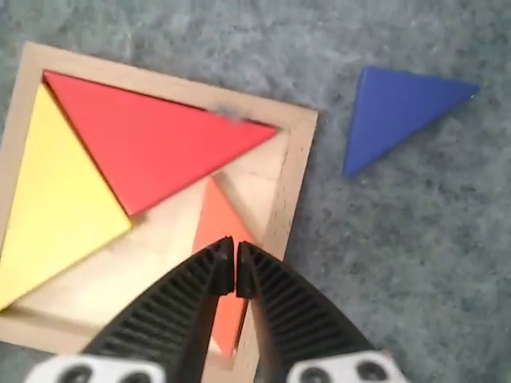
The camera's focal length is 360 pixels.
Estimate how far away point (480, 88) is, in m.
0.150
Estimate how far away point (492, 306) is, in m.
0.157
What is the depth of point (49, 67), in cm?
15.3
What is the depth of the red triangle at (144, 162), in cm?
15.3
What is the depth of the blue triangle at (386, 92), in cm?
15.0
